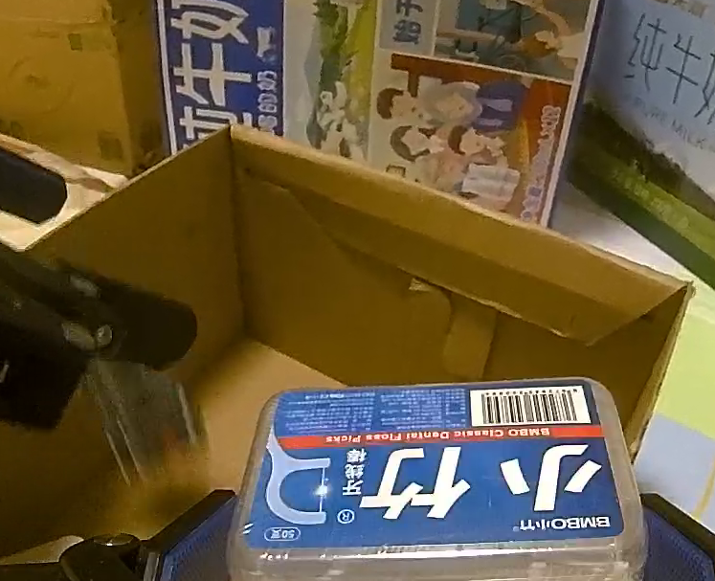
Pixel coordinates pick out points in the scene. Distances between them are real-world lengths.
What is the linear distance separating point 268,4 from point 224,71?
0.191ft

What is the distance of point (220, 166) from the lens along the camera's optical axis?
0.32 metres

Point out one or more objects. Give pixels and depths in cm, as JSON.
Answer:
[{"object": "cardboard box", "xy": [344, 283], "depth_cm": 32.7}, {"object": "floss-pick case", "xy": [439, 503], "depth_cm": 12.2}]

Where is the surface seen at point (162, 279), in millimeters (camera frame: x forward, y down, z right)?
(314, -5, -88)

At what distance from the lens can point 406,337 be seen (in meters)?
0.32

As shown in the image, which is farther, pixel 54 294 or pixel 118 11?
pixel 118 11

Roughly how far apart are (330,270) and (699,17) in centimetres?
27.6

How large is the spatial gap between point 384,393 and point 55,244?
163mm

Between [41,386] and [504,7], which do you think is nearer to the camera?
[41,386]

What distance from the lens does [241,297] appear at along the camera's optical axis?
377 mm

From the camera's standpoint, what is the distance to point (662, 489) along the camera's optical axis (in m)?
0.32

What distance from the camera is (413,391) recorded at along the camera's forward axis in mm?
148

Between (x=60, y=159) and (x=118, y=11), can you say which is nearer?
(x=118, y=11)

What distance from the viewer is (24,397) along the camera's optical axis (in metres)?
0.11

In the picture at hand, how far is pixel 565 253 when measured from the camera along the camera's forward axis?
25.4cm

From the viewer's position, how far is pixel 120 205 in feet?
0.90

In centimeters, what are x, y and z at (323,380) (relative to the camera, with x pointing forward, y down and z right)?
(36.8, 4.6, -1.8)

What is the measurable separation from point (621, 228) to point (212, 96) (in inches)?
11.86
